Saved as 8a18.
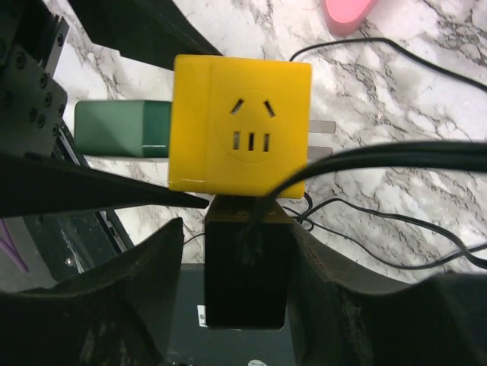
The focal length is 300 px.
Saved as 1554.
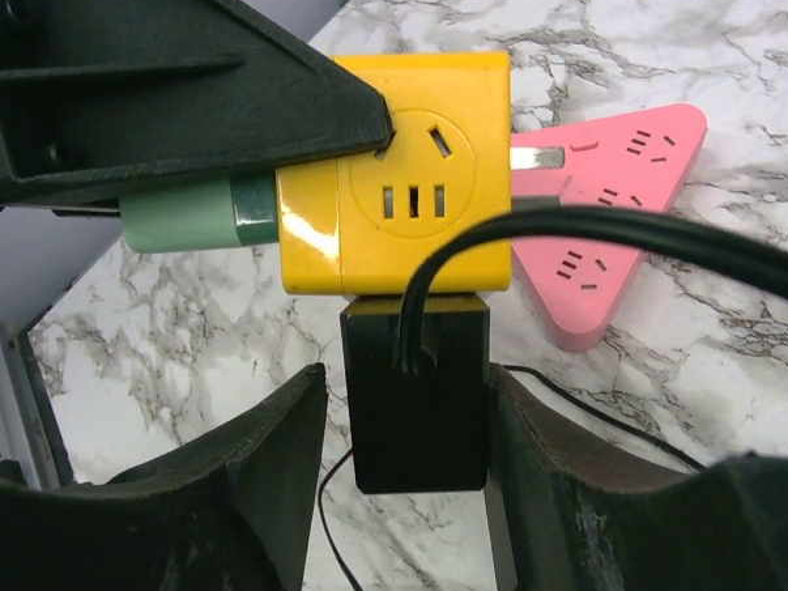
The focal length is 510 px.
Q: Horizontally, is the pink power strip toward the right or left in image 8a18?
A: Right
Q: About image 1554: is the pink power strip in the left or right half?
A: Right
